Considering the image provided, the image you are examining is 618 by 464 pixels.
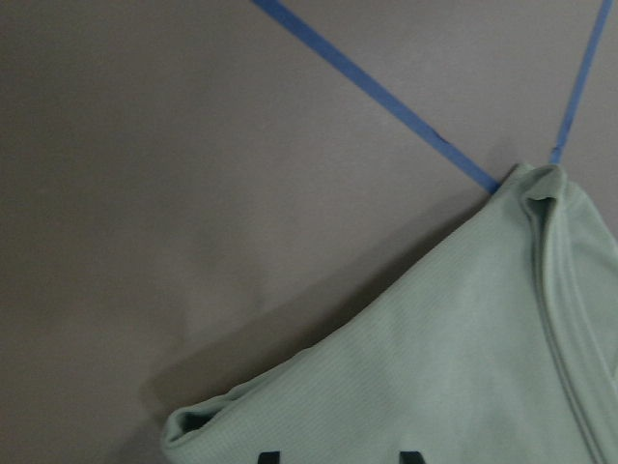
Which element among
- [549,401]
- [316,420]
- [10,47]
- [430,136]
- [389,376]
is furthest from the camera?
[549,401]

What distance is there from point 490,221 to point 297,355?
0.15m

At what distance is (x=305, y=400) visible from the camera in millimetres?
213

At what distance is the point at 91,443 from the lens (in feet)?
0.62

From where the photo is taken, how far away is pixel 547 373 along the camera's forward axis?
1.011ft

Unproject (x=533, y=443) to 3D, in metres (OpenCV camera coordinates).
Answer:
(0.151, 0.140, 0.301)

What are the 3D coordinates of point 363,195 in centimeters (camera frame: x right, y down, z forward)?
(3.0, -2.1, 24.8)

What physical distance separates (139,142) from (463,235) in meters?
0.19

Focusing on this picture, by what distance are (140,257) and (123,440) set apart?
0.08 metres

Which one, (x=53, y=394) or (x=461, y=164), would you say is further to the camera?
(x=461, y=164)

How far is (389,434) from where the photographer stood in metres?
0.24

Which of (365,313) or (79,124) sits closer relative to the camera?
(79,124)

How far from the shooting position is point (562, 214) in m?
0.31

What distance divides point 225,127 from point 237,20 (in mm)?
53

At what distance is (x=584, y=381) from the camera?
0.33 metres

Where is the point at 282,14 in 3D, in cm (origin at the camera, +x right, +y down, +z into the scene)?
(-1.4, -11.1, 22.8)

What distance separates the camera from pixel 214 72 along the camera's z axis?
8.43 inches

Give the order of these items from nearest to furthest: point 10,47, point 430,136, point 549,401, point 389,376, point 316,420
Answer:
point 10,47 < point 316,420 < point 389,376 < point 430,136 < point 549,401

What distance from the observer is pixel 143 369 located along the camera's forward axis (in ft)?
0.65

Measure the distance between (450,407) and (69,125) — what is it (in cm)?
25.0

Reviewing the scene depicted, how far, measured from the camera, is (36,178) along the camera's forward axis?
182 millimetres

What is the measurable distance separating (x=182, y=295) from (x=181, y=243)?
0.02 meters

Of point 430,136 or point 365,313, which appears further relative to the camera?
point 430,136
